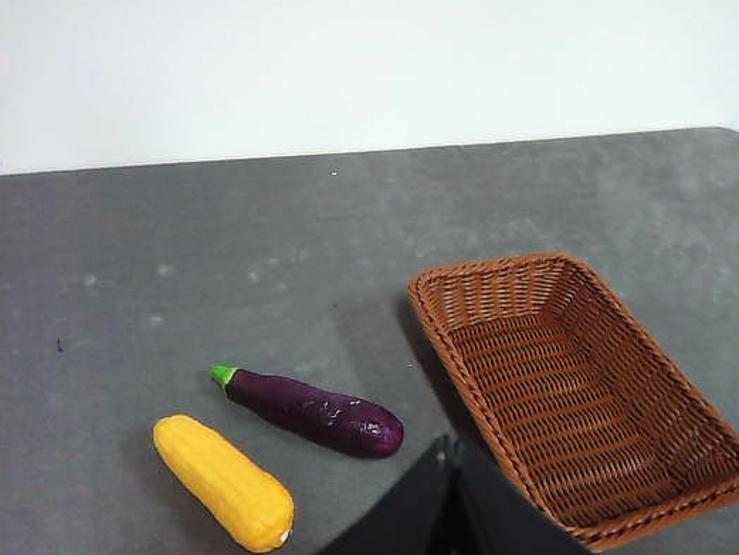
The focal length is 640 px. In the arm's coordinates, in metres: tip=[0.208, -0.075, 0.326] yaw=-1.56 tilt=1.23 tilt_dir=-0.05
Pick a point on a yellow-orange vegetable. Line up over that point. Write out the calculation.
Yellow-orange vegetable: at (250, 503)
Going straight down, the gripper lands: below the picture
Error right in the picture: about -0.090 m
Error up in the picture: about 0.164 m
Picture right, in the arm's axes = (cos(yaw), sin(yaw)) = (cos(-1.56), sin(-1.56)) = (0.011, -1.000)
Picture up, in the arm's axes = (-sin(yaw), cos(yaw)) = (1.000, 0.011)
Move = error right * picture right + error up * picture up = -0.090 * (0.011, -1.000) + 0.164 * (1.000, 0.011) = (0.163, 0.092) m
New position = tip + move = (0.208, -0.075) + (0.163, 0.092) = (0.371, 0.017) m
Distance to move = sqrt(0.163^2 + 0.092^2) = 0.187 m
Lined up before moving (within 0.02 m)? 0.187 >= 0.02, so no
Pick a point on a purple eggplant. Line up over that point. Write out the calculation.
Purple eggplant: at (351, 425)
Going straight down, the gripper lands: below the picture
Error right in the picture: about -0.033 m
Error up in the picture: about 0.239 m
Picture right, in the arm's axes = (cos(yaw), sin(yaw)) = (cos(-1.56), sin(-1.56)) = (0.011, -1.000)
Picture up, in the arm's axes = (-sin(yaw), cos(yaw)) = (1.000, 0.011)
Move = error right * picture right + error up * picture up = -0.033 * (0.011, -1.000) + 0.239 * (1.000, 0.011) = (0.239, 0.036) m
New position = tip + move = (0.208, -0.075) + (0.239, 0.036) = (0.447, -0.039) m
Distance to move = sqrt(0.239^2 + 0.036^2) = 0.242 m
Lined up before moving (within 0.02 m)? 0.242 >= 0.02, so no
